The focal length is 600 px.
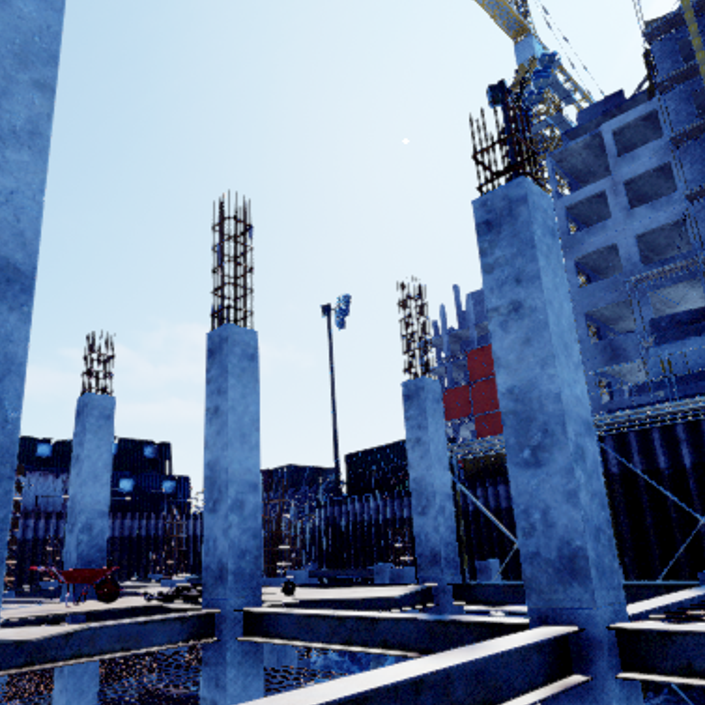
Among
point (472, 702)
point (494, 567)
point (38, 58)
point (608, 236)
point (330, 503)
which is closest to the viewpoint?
point (38, 58)

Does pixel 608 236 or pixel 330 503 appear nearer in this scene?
pixel 330 503

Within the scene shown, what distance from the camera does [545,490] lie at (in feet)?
17.2

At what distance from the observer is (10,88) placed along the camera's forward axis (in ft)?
7.56

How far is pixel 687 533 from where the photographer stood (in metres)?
12.8

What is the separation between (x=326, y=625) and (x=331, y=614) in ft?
1.09

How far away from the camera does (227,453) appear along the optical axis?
28.2ft

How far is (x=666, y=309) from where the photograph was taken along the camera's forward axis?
1661 inches

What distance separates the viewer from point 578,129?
48423mm

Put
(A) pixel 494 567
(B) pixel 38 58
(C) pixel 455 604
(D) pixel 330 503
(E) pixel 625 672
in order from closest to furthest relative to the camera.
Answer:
1. (B) pixel 38 58
2. (E) pixel 625 672
3. (C) pixel 455 604
4. (A) pixel 494 567
5. (D) pixel 330 503

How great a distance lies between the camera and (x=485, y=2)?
59.4 m

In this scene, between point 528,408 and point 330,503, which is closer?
point 528,408

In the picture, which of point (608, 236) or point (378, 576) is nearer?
point (378, 576)

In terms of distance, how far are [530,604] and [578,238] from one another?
40349 mm

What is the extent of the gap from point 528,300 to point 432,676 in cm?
346

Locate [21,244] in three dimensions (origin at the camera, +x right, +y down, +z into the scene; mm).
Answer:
(-1223, -394, 2172)

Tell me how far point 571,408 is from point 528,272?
1.35m

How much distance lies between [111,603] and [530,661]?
7046 millimetres

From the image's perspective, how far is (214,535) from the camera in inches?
331

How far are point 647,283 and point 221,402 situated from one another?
35735mm

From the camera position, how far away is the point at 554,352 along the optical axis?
547cm

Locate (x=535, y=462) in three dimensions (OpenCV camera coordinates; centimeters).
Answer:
(162, 100, 536)

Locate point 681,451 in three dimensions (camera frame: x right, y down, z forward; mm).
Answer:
(7094, 2181, 13169)
